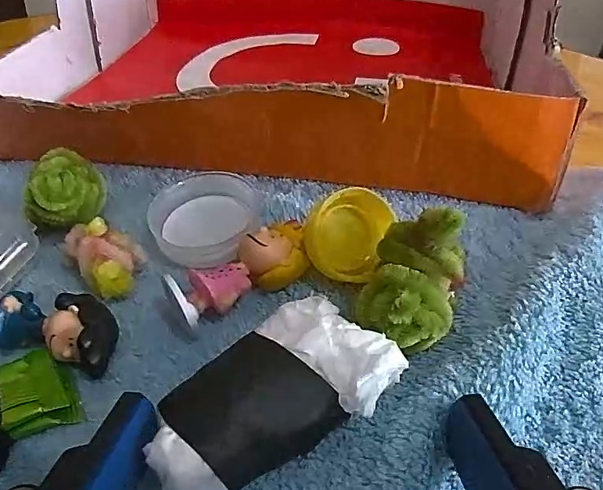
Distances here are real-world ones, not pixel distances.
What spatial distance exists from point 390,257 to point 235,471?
0.074 m

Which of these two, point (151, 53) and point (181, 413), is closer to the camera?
point (181, 413)

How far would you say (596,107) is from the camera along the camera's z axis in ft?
0.922

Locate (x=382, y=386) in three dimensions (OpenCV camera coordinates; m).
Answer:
(0.019, 0.034, 0.111)

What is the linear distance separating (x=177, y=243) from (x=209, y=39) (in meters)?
0.217

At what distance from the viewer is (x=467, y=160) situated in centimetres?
17.2

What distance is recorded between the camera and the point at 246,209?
0.184 m

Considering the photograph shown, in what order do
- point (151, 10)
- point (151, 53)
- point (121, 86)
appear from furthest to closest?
point (151, 10), point (151, 53), point (121, 86)

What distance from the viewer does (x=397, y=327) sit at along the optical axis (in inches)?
5.04

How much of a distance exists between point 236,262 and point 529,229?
115mm

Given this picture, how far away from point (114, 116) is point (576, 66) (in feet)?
1.178

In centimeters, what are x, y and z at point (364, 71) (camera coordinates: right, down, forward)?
(3.8, -10.7, 28.3)

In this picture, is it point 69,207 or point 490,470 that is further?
point 69,207

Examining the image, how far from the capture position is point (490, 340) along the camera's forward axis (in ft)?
0.418

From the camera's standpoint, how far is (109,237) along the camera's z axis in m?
0.159

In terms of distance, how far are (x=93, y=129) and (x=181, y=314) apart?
0.328 ft

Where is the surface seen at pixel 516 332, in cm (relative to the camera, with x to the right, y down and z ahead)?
(6.3, 2.5, 13.0)

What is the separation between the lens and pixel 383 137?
169mm

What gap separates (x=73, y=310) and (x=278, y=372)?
0.068m

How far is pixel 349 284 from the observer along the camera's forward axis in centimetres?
15.6

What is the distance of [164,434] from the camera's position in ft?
0.326

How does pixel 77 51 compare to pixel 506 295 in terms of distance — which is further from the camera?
pixel 77 51

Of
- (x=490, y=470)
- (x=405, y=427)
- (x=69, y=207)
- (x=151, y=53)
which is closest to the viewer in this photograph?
(x=490, y=470)
